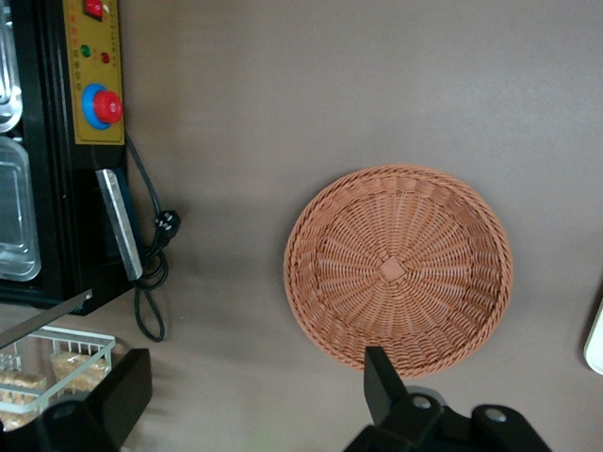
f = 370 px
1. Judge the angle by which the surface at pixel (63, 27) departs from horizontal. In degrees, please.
around 88 deg
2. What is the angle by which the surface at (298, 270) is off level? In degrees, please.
around 55 deg
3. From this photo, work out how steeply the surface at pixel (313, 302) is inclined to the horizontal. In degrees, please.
around 57 deg
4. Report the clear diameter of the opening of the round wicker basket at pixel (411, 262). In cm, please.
around 27.3 cm
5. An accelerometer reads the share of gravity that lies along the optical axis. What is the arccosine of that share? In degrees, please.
around 15 deg
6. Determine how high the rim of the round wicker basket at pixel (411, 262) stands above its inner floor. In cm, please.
around 4.1 cm
